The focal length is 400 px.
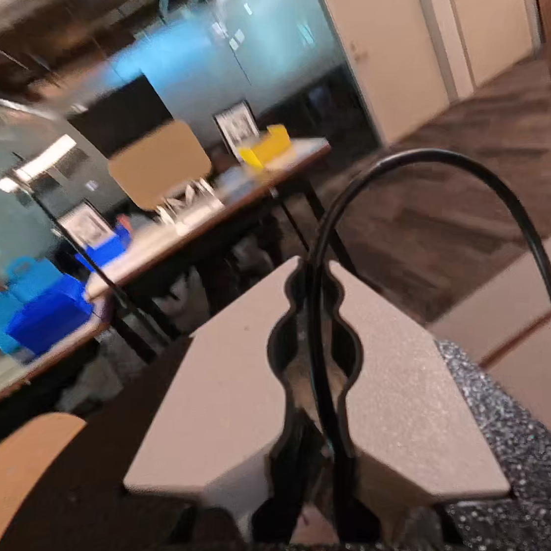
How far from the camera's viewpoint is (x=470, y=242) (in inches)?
83.61

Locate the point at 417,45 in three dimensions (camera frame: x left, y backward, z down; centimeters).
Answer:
(-145.2, -405.1, -229.0)

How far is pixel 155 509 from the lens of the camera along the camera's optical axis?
2.38 inches

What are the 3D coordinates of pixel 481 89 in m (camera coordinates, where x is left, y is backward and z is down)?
(-2.222, -4.208, -1.971)

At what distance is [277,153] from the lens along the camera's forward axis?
6.635 ft

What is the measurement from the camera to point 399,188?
3217 millimetres

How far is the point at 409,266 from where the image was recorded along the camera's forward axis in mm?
2241

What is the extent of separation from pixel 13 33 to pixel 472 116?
3.81 meters

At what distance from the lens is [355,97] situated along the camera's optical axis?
4.08 m

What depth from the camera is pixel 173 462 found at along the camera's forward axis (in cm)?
6.7

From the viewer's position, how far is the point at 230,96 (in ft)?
12.30

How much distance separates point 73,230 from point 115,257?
0.68 meters

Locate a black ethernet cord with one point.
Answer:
(456, 157)
